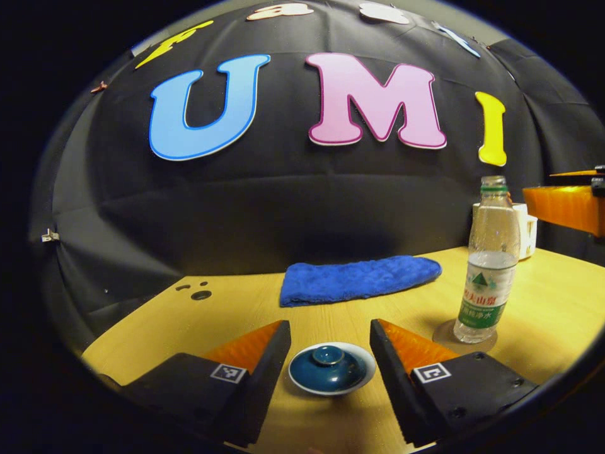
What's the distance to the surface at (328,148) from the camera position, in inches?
15.5in.

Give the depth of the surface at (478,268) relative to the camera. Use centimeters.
14.0cm.

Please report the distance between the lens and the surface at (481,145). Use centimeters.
35.9cm.

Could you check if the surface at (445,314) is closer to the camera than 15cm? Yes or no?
No.

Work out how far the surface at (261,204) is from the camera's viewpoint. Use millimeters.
439mm.

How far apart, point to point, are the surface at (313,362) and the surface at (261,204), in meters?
0.368m.

